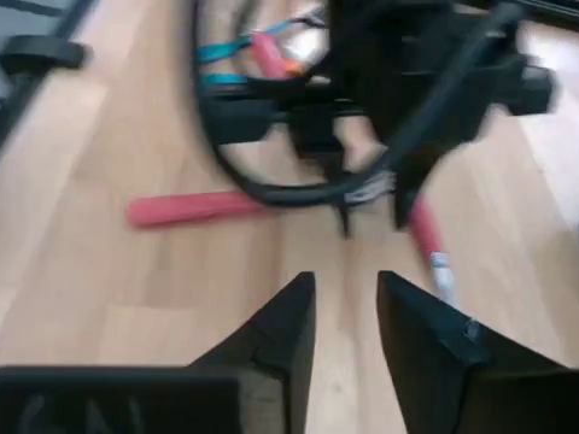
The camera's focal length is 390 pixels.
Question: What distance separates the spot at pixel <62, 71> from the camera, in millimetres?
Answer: Depth: 302 millimetres.

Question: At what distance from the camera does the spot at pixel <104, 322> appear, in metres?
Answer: About 0.204 metres from the camera.

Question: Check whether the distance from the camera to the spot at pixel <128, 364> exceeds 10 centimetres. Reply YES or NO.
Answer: YES

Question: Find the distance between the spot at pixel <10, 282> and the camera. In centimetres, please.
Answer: About 20.8 centimetres.

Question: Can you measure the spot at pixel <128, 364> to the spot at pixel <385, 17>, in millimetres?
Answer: Estimated: 203 millimetres.

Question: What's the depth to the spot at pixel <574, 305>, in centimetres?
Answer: The spot at pixel <574, 305> sits about 25.7 centimetres away.

